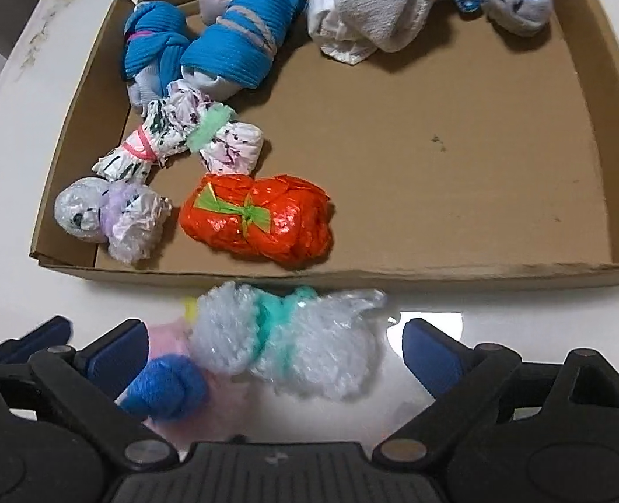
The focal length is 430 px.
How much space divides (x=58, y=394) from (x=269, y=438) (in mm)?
138

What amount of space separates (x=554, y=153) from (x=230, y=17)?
181 millimetres

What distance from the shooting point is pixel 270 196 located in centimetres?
18.5

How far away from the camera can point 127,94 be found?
0.24 m

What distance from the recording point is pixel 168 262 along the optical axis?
8.42 inches

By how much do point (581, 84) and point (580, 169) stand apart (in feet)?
0.16

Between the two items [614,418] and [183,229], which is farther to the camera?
[183,229]

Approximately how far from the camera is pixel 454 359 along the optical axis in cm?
9.5

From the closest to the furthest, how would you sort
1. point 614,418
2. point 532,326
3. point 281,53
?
point 614,418 → point 532,326 → point 281,53

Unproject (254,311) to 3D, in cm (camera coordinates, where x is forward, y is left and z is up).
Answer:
(18.0, 2.3, -2.6)

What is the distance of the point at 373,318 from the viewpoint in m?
0.19

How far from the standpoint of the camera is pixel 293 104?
0.784 ft

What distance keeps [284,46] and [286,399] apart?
20.8 centimetres

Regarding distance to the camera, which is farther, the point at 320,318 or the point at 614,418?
the point at 320,318

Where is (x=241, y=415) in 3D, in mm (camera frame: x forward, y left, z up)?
(190, 31, -77)

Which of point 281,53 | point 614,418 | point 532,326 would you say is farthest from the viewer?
point 281,53

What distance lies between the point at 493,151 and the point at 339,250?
9.2 centimetres

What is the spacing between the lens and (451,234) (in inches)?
7.60

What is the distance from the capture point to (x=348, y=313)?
0.18 metres

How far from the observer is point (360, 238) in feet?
0.67

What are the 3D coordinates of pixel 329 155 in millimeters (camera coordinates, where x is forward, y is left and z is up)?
(223, -11, 50)

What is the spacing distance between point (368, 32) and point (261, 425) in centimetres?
19.6
